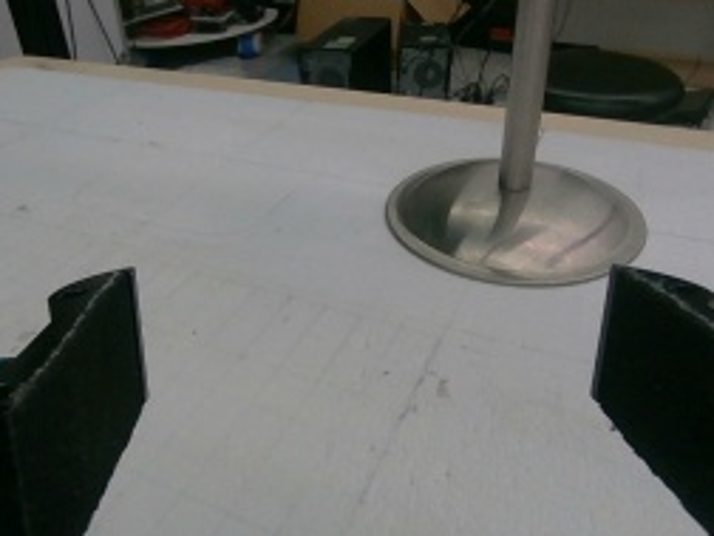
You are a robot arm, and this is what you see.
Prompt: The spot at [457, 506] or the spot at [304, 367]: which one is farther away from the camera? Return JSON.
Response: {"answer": "spot at [304, 367]"}

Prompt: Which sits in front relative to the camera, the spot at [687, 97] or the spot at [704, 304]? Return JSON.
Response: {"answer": "spot at [704, 304]"}

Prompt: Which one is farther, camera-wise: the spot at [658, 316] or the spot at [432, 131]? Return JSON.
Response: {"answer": "spot at [432, 131]"}

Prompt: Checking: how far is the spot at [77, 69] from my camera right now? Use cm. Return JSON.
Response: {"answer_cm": 66.4}

